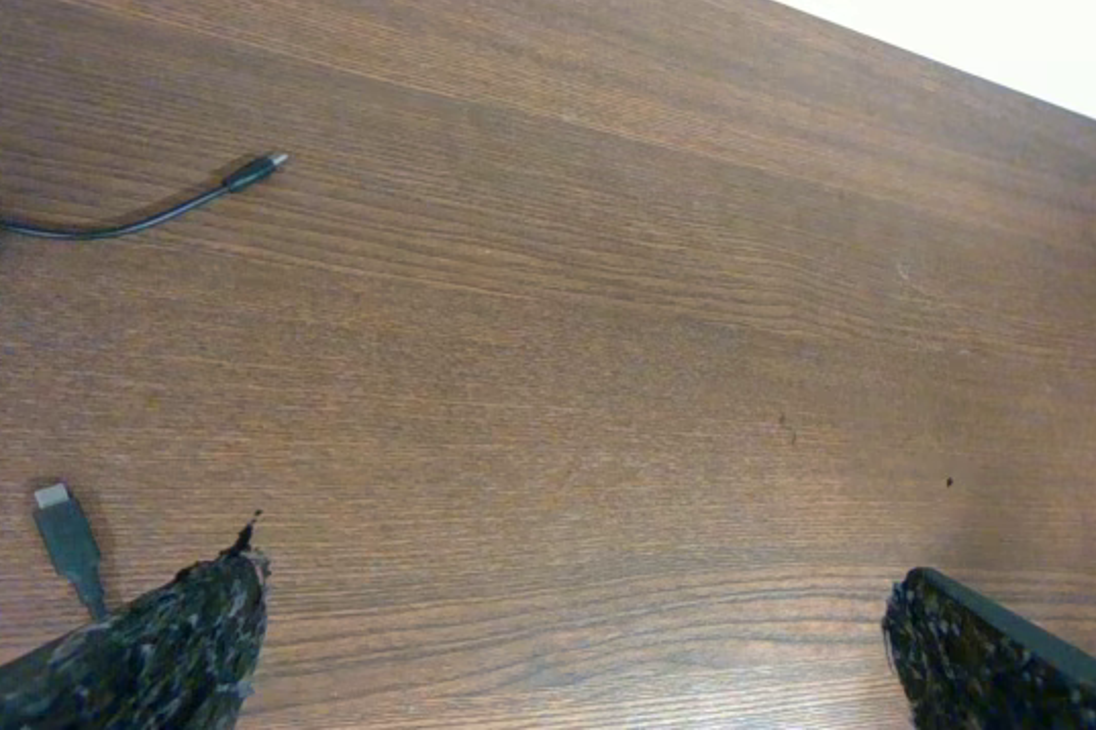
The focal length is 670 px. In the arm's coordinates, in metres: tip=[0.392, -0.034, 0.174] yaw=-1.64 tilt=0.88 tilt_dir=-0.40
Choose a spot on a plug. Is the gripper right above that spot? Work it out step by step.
Plug: pixel (66, 531)
Spot straight below the gripper: (411, 606)
Gap right in the picture ~ -0.117 m
Gap up in the picture ~ 0.022 m
Picture right, in the arm's axes = (cos(yaw), sin(yaw)) = (cos(-1.64), sin(-1.64)) = (-0.069, -0.998)
Picture up, in the arm's axes = (-sin(yaw), cos(yaw)) = (0.998, -0.069)
Move = gap right * picture right + gap up * picture up = -0.117 * (-0.069, -0.998) + 0.022 * (0.998, -0.069) = (0.030, 0.115) m
Goal = tip + move = (0.392, -0.034) + (0.030, 0.115) = (0.422, 0.081) m
Length of the move = sqrt(0.030**2 + 0.115**2) = 0.119 m
Lined up (within 0.02 m)? 0.119 >= 0.02, so no
